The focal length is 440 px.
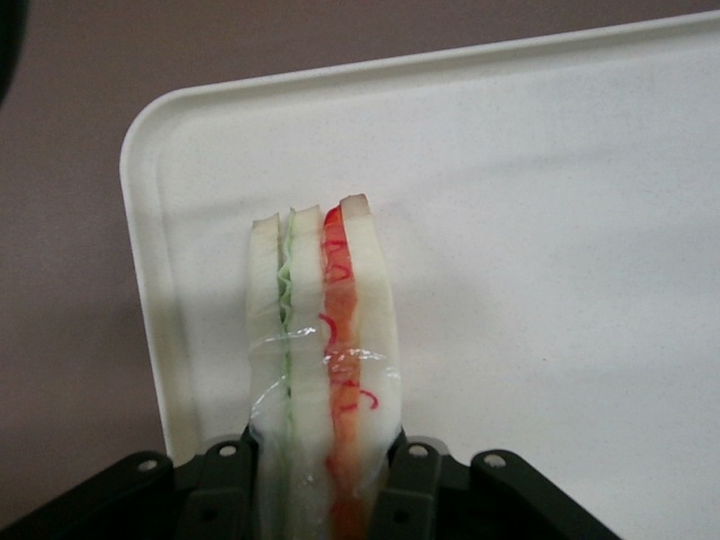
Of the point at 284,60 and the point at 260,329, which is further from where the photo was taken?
the point at 284,60

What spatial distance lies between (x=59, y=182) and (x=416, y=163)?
0.17 m

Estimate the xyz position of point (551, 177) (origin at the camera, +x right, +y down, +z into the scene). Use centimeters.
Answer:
(8.4, -4.4, 19.4)

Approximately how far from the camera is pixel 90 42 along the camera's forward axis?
19.7 centimetres

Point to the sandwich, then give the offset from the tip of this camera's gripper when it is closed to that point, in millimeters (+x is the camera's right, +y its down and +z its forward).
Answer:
[325,371], offset (1, -25, -38)

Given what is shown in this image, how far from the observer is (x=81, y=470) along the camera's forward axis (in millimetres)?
212

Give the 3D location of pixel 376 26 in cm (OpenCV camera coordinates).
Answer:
(0.6, -11.1, 19.2)

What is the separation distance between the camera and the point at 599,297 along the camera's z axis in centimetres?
19.7

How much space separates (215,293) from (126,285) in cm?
4.4

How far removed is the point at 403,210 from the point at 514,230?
2.00 inches

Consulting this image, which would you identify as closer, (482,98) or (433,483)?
(433,483)

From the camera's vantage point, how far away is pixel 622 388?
0.656 ft

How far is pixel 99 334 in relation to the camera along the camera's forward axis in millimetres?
207

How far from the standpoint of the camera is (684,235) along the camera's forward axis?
194 millimetres

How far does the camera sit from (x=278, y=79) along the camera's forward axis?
0.18 meters

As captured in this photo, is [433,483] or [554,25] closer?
[433,483]

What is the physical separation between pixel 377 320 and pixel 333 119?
10.4 cm

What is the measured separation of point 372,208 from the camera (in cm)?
19.7
